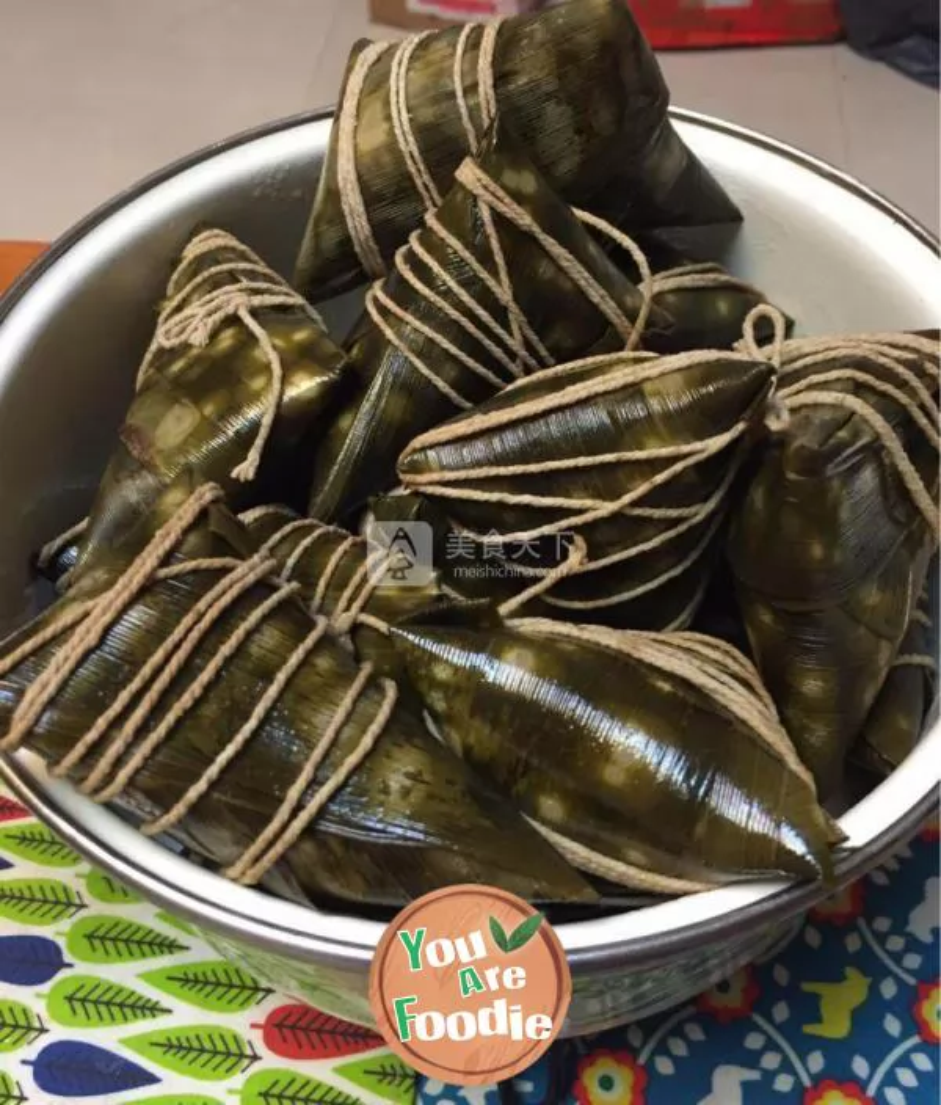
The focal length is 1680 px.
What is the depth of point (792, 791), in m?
0.371
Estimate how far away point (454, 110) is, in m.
0.451
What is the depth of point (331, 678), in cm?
38.7
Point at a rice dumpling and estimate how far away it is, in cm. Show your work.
Position in the image: (839, 532)
Edge pixels: (821, 793), (868, 338)
Span in the image = √((868 − 821)² + (793 − 338)²) = 457 px
True span ≈ 11.0 cm
Depth = focal length × true span ÷ span in the image = 1680 × 11.0 ÷ 457 = 40.4 cm
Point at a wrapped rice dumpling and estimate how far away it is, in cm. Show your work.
Position in the image: (624, 747)
Edge pixels: (392, 634), (828, 845)
Span in the image = √((828 − 392)² + (845 − 634)²) = 484 px
True span ≈ 11.0 cm
Depth = focal length × true span ÷ span in the image = 1680 × 11.0 ÷ 484 = 38.2 cm
